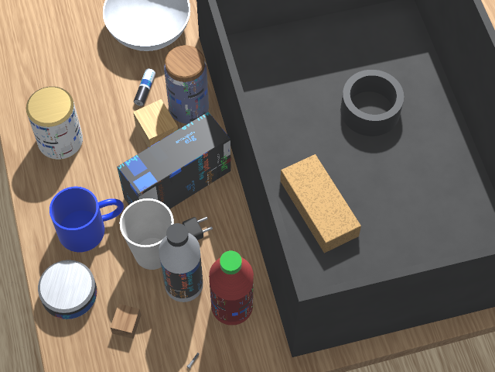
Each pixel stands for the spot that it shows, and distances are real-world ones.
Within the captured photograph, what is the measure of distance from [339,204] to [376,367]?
0.740 metres

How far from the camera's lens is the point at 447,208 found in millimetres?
1637

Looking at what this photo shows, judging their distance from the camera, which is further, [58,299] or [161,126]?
[161,126]

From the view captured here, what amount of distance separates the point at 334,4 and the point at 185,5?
0.852ft

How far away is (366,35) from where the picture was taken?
70.69 inches

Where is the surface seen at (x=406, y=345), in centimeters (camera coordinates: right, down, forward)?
(23.6, 23.6, 153.2)

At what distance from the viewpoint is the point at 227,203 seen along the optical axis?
1.643m

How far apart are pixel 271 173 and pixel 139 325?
1.074 ft

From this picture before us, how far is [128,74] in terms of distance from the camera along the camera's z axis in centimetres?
175.9

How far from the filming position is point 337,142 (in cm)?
169.3

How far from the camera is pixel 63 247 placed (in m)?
1.606

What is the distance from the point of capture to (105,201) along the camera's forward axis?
1566mm

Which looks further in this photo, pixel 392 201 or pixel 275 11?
pixel 275 11

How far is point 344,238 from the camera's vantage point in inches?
62.52

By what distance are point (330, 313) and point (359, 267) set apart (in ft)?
0.669

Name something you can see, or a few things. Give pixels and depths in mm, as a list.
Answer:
- bottle (181, 263): 1448 mm
- can (67, 289): 1535 mm

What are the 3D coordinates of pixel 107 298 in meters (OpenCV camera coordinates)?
(-0.212, 0.171, 1.566)

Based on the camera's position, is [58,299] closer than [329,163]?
Yes
